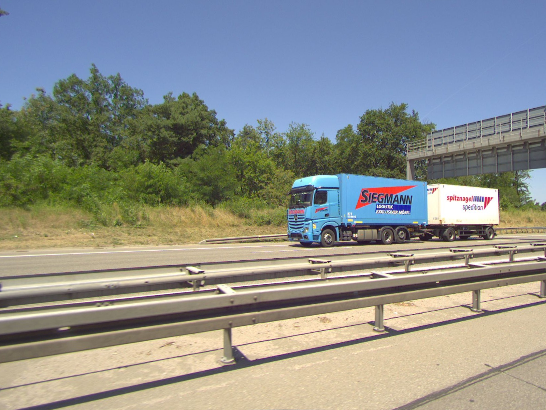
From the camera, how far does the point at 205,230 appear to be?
78.7 feet

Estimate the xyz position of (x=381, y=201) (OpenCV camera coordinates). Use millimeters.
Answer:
(6700, -228, 20550)

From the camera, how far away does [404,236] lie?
70.2 ft

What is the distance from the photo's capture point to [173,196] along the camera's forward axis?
25.7m

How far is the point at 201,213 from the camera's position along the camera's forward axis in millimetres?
25440

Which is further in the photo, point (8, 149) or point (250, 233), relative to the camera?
point (8, 149)

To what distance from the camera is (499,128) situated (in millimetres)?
27191

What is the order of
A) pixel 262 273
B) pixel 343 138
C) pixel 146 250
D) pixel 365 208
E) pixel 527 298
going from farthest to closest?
pixel 343 138
pixel 365 208
pixel 146 250
pixel 527 298
pixel 262 273

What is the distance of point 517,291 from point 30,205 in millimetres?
9304

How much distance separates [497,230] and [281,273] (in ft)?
93.7

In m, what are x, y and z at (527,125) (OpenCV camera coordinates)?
(19.07, -5.71, 24.36)

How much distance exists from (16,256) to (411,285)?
702 centimetres

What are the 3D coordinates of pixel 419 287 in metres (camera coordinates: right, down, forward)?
(1.79, 0.97, 4.00)

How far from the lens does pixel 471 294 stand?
581 cm

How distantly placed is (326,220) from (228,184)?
17.5 meters

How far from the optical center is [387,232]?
20.8 meters

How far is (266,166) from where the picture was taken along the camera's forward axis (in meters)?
39.9

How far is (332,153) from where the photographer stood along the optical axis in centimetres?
5259

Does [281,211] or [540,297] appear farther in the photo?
[281,211]

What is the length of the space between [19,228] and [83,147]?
119 feet

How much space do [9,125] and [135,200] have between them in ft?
40.5

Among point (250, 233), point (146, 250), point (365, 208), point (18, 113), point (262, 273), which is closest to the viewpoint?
point (262, 273)

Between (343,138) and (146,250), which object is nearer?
(146,250)
